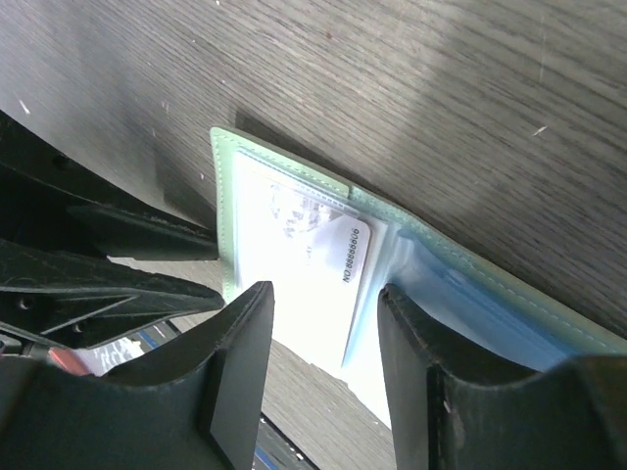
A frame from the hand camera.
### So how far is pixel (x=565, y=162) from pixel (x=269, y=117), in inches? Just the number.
3.7

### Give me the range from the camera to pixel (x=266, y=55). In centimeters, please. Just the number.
13.5

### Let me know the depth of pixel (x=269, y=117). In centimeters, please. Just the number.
14.8

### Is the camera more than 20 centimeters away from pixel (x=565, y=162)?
no

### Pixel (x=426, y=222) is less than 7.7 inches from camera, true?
yes

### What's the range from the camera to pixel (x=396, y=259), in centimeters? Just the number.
13.5

